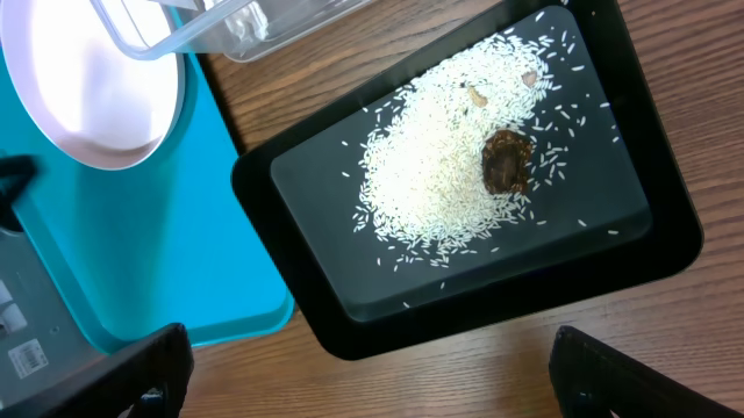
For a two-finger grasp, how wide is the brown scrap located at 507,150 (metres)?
Best guess: 0.030 m.
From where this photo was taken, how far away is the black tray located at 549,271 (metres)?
Roughly 0.276 m from the viewpoint.
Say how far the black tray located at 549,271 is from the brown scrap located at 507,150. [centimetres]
About 9.6 cm.
